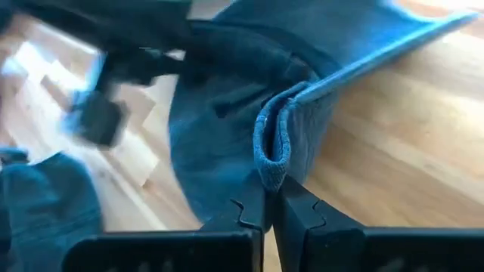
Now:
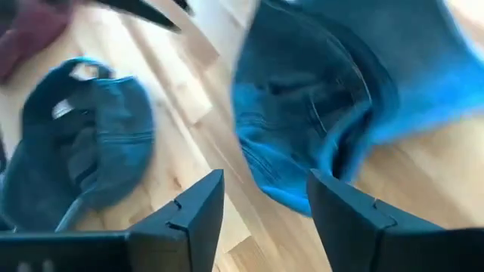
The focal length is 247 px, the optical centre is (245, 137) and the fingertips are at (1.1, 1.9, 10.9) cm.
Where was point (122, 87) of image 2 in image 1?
[43, 167]
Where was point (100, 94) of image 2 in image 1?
[11, 184]
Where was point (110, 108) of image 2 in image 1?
[28, 196]
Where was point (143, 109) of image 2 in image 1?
[78, 184]
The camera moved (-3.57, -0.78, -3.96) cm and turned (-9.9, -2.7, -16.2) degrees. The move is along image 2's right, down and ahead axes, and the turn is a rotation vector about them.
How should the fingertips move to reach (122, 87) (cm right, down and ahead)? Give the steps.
Same point in image 1: (43, 167)
Lens distortion: small
Without the rotation = (43, 167) rotated by (9.9, 2.7, 16.2) degrees = (65, 70)
Parallax in x = 65 - 122 = -57 px
Pixels from centre = 65 - 245 = -180 px
Depth = (focal length * move right - pixels from centre * move ahead) / parallax = (247 * (-3.57) - (-180) * (-3.96)) / (-57) = (-881.79 - 712.8) / (-57) = -1594.59 / (-57) = 28.0 cm
Right of the camera ~ -14.1 cm
Down from the camera ~ -5.7 cm
From the fingertips = (right, down, depth) - fingertips = (-14.1, -5.7, 28.0) - (1.1, 1.9, 10.9) = (-15.2, -7.6, 17.1) cm
Between the fingers? no
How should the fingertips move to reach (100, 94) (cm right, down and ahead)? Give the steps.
Same point in image 1: (11, 184)
Lens distortion: small
Without the rotation = (11, 184) rotated by (9.9, 2.7, 16.2) degrees = (33, 78)
Parallax in x = 33 - 100 = -67 px
Pixels from centre = 33 - 245 = -212 px
Depth = (focal length * move right - pixels from centre * move ahead) / parallax = (247 * (-3.57) - (-212) * (-3.96)) / (-67) = (-881.79 - 839.52) / (-67) = -1721.31 / (-67) = 25.7 cm
Right of the camera ~ -15.3 cm
Down from the camera ~ -4.5 cm
From the fingertips = (right, down, depth) - fingertips = (-15.3, -4.5, 25.7) - (1.1, 1.9, 10.9) = (-16.4, -6.4, 14.8) cm
Between the fingers? no
